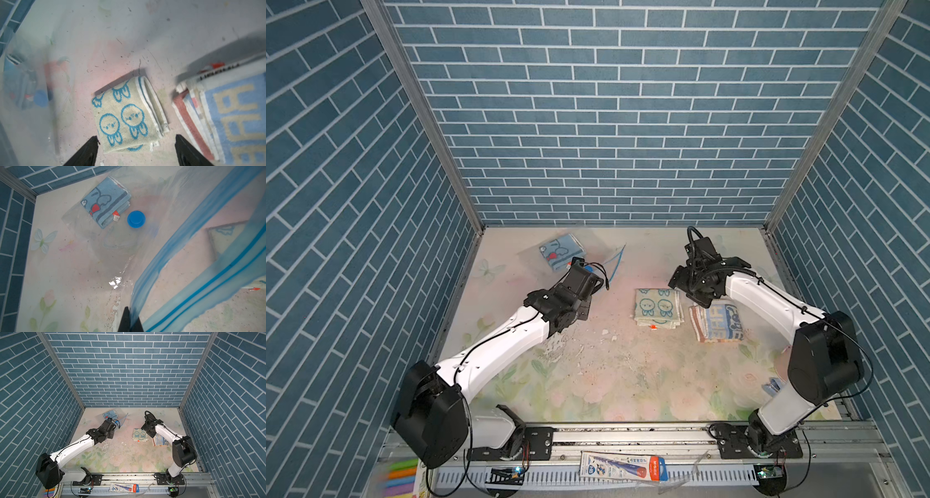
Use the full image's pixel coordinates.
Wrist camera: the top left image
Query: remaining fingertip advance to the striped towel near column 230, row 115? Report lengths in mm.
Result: Roughly 42 millimetres.
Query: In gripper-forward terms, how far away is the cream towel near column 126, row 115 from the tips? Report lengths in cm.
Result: 8.4 centimetres ahead.
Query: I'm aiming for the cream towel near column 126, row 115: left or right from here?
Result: It's left for the cream towel near column 126, row 115.
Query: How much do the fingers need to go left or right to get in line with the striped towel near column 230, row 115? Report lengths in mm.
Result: That's 139 millimetres right.
